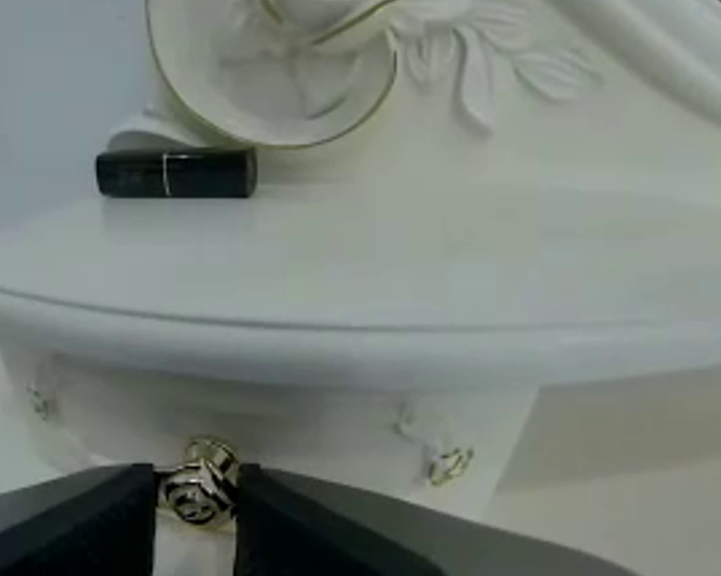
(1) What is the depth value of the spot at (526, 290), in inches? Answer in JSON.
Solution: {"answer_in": 3.9}
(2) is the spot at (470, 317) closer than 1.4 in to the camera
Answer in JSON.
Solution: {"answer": false}
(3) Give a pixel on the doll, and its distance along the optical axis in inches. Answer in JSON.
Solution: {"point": null, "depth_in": null}
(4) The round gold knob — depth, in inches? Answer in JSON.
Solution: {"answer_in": 3.8}
